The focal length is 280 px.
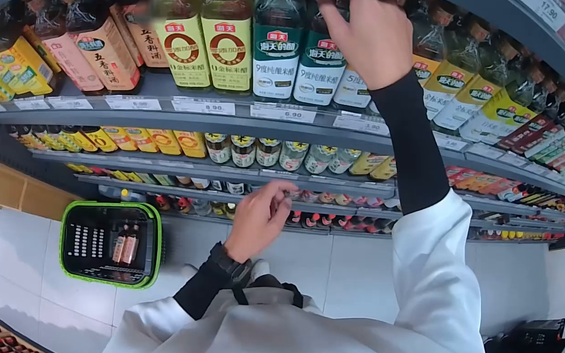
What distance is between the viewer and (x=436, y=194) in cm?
30.5

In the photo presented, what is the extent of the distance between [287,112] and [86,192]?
1.111 m

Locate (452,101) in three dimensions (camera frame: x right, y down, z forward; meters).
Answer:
(0.294, -0.122, 0.393)

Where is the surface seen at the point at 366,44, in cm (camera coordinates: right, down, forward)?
(8.5, -12.2, 23.5)

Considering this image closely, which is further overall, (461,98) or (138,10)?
(461,98)

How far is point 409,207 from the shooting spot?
1.095 ft

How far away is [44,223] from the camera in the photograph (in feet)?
4.348

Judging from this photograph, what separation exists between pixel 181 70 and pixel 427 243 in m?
0.423

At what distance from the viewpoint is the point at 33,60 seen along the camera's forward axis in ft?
1.022

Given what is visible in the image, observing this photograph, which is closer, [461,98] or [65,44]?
[65,44]

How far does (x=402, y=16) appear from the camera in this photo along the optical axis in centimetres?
23.1

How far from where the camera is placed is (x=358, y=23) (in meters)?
0.229

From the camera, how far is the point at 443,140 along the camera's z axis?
18.19 inches

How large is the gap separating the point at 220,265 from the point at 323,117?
294mm

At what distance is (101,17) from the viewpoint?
0.269 m

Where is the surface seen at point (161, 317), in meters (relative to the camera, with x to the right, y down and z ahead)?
(-0.176, 0.222, 0.361)

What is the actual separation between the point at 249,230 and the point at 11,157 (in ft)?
2.831

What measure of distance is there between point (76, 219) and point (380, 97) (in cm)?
137.5

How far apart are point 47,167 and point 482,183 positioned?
151.2 cm

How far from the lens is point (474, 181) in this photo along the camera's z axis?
722 millimetres
